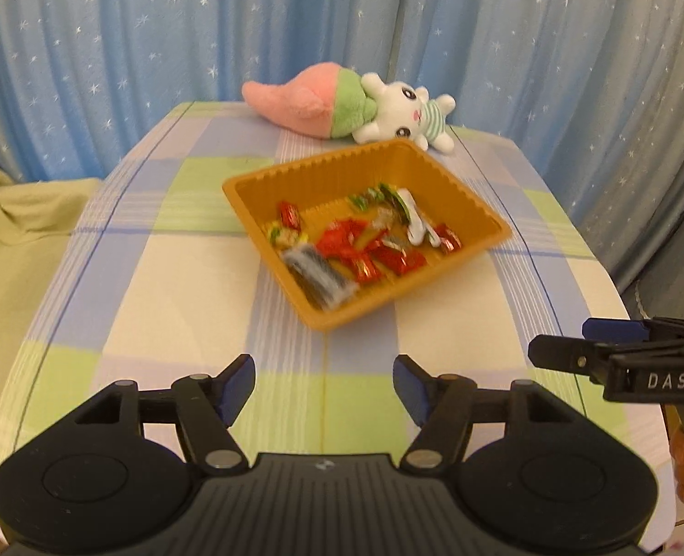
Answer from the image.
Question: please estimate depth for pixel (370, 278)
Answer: 361 millimetres

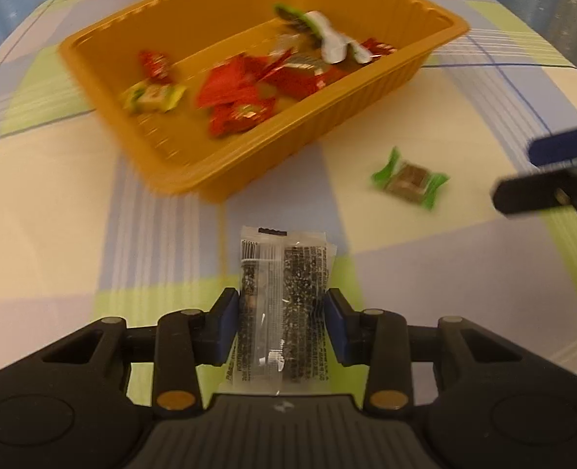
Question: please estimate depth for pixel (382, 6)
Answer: 276 millimetres

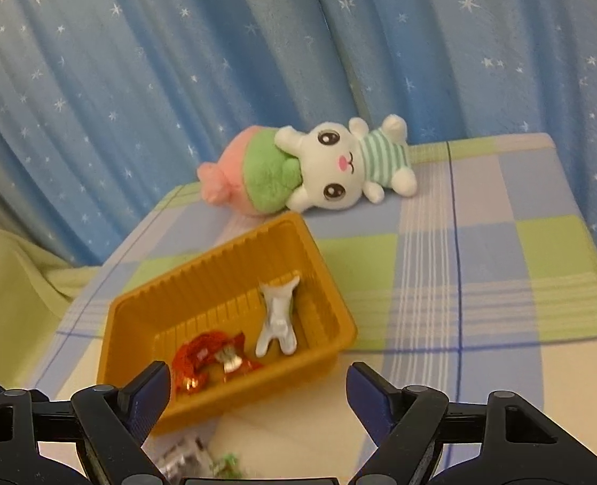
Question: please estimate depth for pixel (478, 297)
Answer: 368 millimetres

